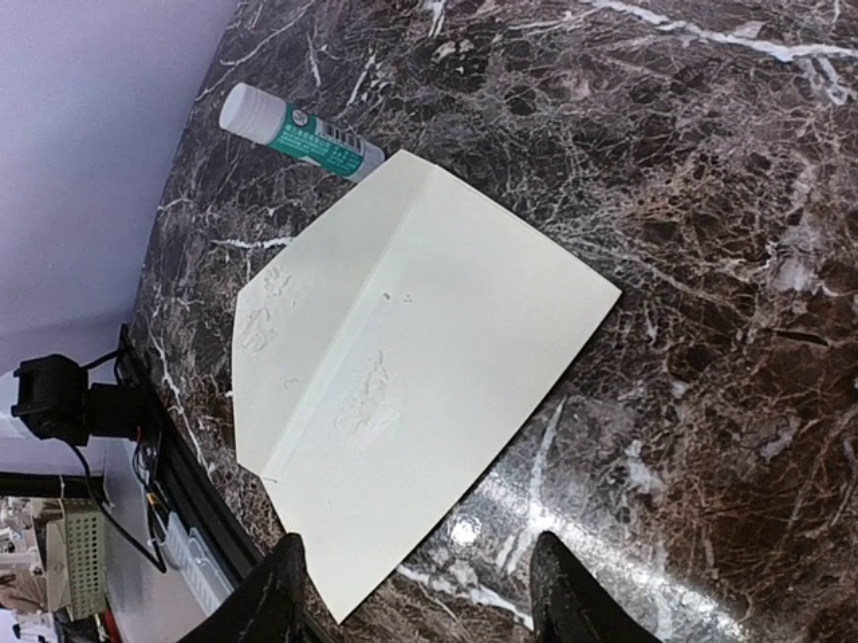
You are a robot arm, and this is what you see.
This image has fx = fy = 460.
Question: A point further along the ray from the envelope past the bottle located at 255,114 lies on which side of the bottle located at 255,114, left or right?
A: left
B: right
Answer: A

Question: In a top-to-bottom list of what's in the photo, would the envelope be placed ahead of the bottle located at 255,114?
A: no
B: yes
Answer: A

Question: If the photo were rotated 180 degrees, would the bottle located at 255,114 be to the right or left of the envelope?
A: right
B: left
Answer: A

